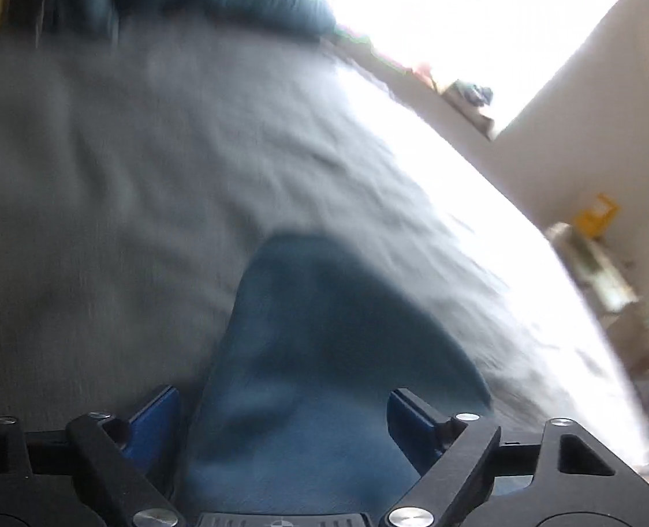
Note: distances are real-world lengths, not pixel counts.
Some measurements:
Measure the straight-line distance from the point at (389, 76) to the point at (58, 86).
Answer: approximately 84.7 in
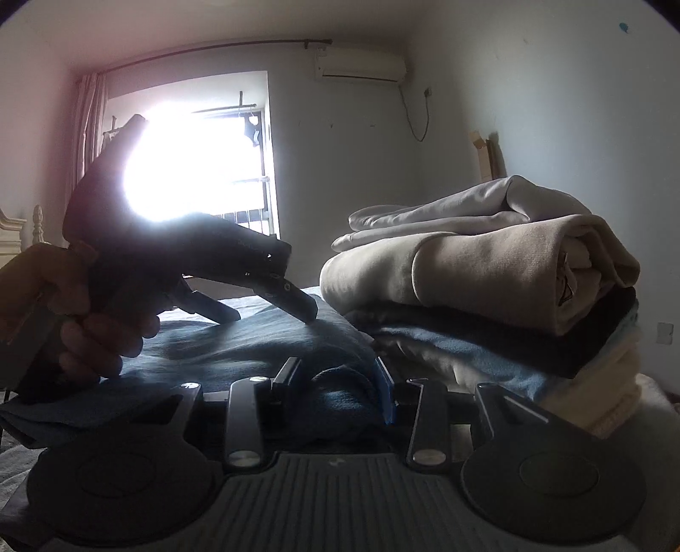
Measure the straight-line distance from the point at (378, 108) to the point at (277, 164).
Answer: approximately 39.4 in
